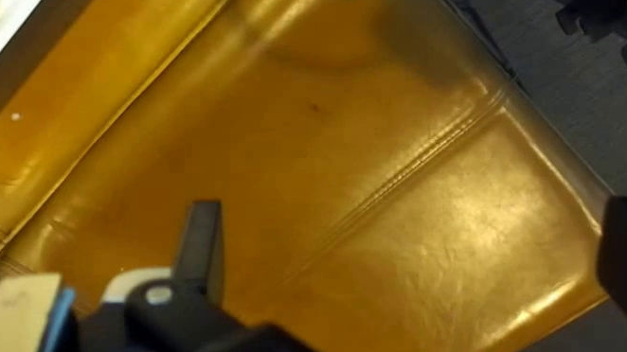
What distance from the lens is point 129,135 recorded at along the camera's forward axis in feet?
1.809

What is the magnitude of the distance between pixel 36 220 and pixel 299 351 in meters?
0.535

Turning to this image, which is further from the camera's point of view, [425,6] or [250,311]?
[250,311]

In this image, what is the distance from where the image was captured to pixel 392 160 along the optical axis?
584 mm

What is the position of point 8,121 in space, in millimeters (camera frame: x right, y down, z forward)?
(-238, -43, 533)

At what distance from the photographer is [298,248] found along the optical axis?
24.24 inches

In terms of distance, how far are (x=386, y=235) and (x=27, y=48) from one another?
333mm

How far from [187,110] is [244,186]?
83mm

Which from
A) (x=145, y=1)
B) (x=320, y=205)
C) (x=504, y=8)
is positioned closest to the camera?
(x=145, y=1)

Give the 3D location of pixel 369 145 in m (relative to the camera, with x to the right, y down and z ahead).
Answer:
(0.046, -0.026, 0.576)

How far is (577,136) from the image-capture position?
1.466 m

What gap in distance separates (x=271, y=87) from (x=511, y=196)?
23.3 centimetres

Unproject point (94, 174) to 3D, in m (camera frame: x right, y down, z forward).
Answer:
(-0.179, -0.001, 0.563)

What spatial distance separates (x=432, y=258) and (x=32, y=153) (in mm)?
354

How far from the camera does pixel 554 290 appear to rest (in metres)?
0.662

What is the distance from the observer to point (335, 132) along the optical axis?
56.7cm

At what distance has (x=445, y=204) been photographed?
60.9 cm

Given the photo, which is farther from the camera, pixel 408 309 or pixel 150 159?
pixel 408 309

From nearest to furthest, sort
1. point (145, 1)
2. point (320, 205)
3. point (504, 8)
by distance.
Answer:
point (145, 1) → point (320, 205) → point (504, 8)

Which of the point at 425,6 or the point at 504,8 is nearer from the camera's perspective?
the point at 425,6

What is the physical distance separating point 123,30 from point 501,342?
1.495 feet

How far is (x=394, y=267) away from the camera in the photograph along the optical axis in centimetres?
63.5

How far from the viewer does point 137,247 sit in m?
0.596
